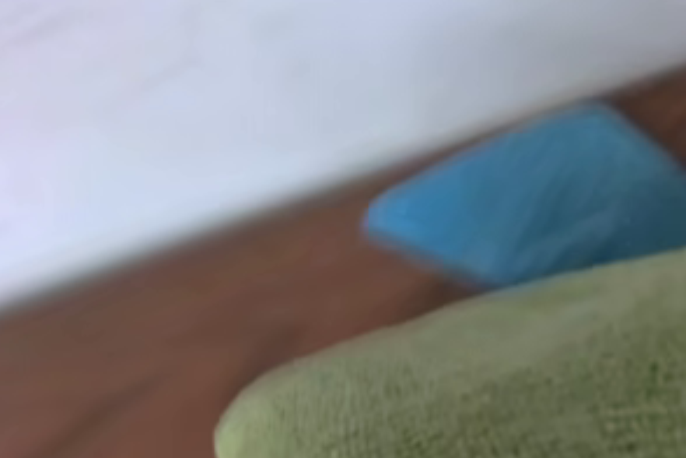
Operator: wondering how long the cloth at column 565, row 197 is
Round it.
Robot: 14 centimetres.
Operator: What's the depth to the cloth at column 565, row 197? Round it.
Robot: Looks like 30 centimetres.
